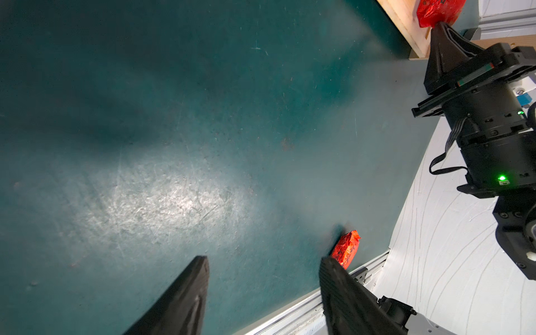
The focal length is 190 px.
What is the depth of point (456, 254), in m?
0.562
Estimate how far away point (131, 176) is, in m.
0.131
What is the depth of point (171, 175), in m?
0.147
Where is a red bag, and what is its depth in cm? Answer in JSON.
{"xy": [436, 12], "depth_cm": 23.9}
